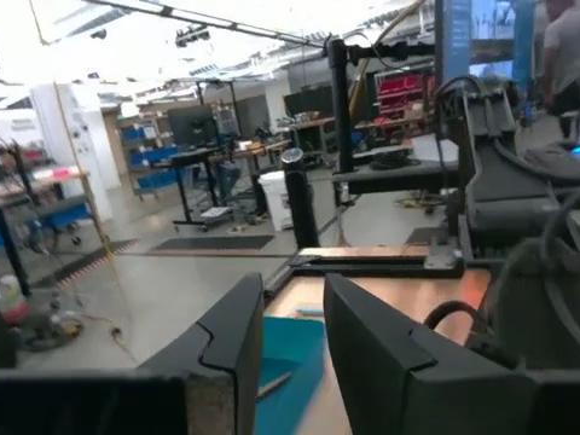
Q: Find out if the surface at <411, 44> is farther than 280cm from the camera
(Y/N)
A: N
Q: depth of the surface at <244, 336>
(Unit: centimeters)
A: I'd say 6.8cm.
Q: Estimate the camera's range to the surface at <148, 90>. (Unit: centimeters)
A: Roughly 557.8cm.
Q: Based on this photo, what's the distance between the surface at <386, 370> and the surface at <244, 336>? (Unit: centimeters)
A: I get 2.5cm.
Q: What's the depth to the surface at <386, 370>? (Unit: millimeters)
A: The camera is 68mm from the surface at <386, 370>.
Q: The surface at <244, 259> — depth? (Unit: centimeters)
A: Maybe 348.0cm.
